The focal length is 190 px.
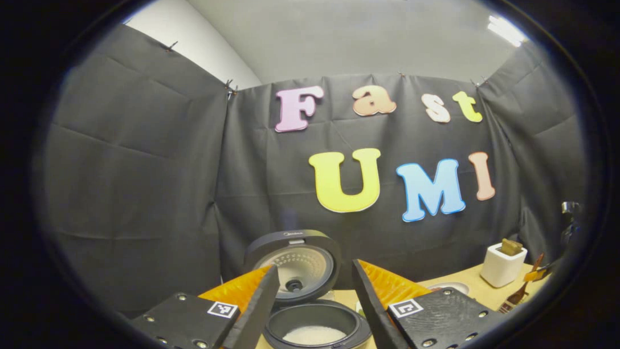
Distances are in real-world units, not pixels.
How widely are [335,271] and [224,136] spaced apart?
3.440 ft

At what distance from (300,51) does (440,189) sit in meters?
2.713

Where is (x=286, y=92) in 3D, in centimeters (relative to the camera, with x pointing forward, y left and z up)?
(107.3, 15.4, 61.2)

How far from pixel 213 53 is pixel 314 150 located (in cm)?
208.9

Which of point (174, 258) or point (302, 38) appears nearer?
point (174, 258)

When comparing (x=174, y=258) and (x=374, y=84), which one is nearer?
(x=174, y=258)

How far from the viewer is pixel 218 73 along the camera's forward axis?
5.596 ft

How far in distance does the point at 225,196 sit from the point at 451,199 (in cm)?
118.1

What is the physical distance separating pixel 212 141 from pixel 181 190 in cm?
41.0

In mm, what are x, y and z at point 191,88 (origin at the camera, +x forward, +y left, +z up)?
(816, 730, 590)

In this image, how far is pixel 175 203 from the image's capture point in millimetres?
660

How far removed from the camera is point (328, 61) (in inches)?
91.11

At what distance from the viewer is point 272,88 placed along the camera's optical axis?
44.00 inches

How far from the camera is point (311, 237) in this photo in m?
0.348

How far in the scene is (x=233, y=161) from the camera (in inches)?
38.14

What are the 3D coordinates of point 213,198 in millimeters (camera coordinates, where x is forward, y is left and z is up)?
(914, 541, -155)

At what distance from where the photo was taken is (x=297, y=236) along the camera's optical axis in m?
0.343

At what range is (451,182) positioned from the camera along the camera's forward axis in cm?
71.6

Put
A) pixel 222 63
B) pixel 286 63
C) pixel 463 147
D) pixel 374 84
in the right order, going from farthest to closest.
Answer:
pixel 286 63
pixel 222 63
pixel 374 84
pixel 463 147

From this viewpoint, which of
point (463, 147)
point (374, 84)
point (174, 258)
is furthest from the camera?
point (374, 84)

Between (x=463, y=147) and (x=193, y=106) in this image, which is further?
(x=193, y=106)

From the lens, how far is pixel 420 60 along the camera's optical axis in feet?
6.077

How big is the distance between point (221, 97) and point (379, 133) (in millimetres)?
1103
